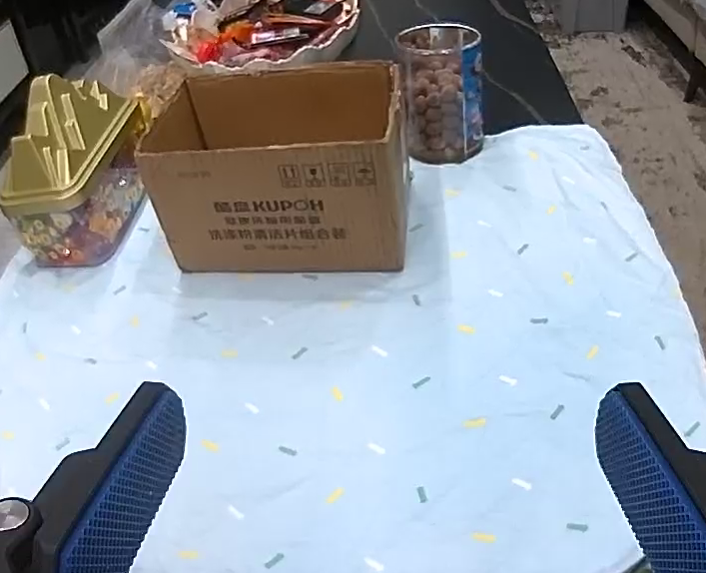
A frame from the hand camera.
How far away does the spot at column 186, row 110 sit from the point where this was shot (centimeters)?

63.4 cm

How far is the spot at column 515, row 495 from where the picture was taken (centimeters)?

41.6 cm

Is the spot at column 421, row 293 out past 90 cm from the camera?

nope

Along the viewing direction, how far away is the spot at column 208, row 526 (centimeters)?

43.2 cm

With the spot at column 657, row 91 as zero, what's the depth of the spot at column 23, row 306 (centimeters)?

-86.4 cm

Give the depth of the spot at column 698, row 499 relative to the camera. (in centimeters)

8.4 cm

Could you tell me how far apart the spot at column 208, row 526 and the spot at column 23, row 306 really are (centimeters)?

36.2 cm

